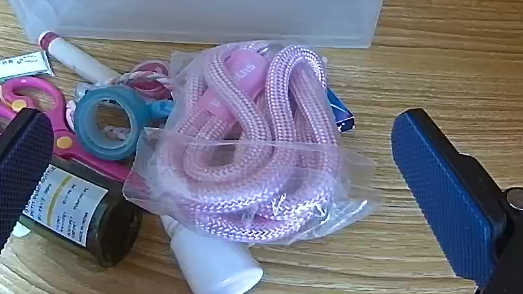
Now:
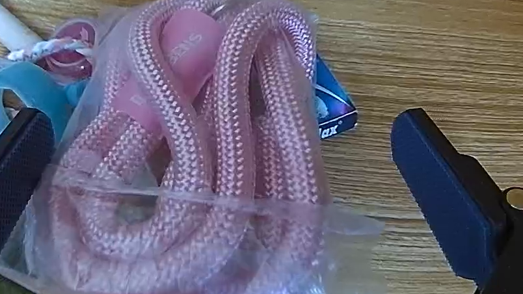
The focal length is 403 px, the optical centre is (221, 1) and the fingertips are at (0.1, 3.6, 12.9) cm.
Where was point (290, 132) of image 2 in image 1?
[317, 121]
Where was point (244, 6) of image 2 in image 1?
[281, 48]
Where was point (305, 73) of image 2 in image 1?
[323, 90]
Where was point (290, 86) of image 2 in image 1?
[315, 96]
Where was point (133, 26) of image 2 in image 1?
[208, 59]
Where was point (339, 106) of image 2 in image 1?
[343, 115]
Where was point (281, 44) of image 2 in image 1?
[307, 72]
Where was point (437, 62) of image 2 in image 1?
[409, 91]
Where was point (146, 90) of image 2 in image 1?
[222, 95]
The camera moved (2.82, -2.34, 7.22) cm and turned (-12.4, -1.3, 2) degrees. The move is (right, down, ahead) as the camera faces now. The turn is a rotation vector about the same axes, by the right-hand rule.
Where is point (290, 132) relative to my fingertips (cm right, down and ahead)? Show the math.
Match in image 1: (317, 121)
Lens distortion: small
With the camera's turn undone = (317, 121) rotated by (12.4, 1.3, -2) degrees = (325, 27)
Parallax in y = 27 - 132 = -105 px
Pixels from centre = 27 - 1 = 26 px
Depth = (focal length * move down - pixels from centre * move ahead) / parallax = (403 * (-2.34) - 26 * 7.22) / (-105) = (-943.02 - 187.72) / (-105) = -1130.74 / (-105) = 10.8 cm
Right of the camera: about 2.0 cm
Down from the camera: about 3.7 cm
From the fingertips = (right, down, depth) - fingertips = (2.0, 3.7, 10.8) - (0.1, 3.6, 12.9) = (1.9, 0.1, -2.1) cm
Between the fingers? yes
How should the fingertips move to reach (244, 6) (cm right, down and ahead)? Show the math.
Match in image 1: (281, 48)
Lens distortion: small
With the camera's turn undone = (281, 48) rotated by (12.4, 1.3, -2) degrees = (290, -42)
Parallax in y = -42 - 6 = -48 px
Pixels from centre = -42 - 1 = -43 px
Depth = (focal length * move down - pixels from centre * move ahead) / parallax = (403 * (-2.34) - (-43) * 7.22) / (-48) = (-943.02 - (-310.46)) / (-48) = -632.56 / (-48) = 13.2 cm
Right of the camera = (x - centre x) * depth / focal length = (244 - 221) * 13.2 / 403 = 0.8 cm
Down from the camera = (y - centre y) * depth / focal length = (6 - 1) * 13.2 / 403 = 0.2 cm
From the fingertips = (right, down, depth) - fingertips = (0.8, 0.2, 13.2) - (0.1, 3.6, 12.9) = (0.7, -3.4, 0.3) cm
Between the fingers? no
